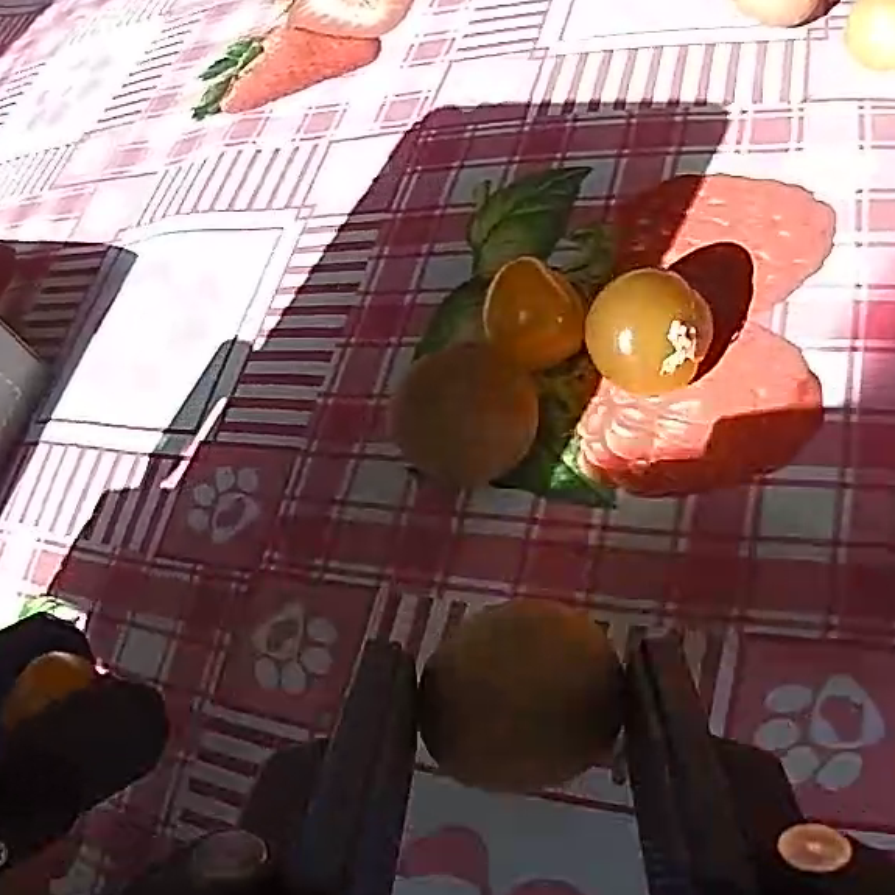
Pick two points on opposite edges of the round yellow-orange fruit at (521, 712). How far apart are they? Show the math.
Actual size ~ 2.4 cm
Opposite edges: (521, 600), (521, 793)
Apparent size = 793 - 600 = 193 px
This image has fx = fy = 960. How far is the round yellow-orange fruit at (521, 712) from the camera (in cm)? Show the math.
Distance = focal length * actual size / apparent size = 960 * 2.4 / 193 = 11.9 cm
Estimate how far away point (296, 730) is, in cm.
16.6
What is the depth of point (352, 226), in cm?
22.9
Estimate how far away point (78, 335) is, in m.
0.251
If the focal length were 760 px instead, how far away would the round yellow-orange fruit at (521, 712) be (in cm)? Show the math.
Distance = focal length * actual size / apparent size = 760 * 2.4 / 193 = 9.5 cm
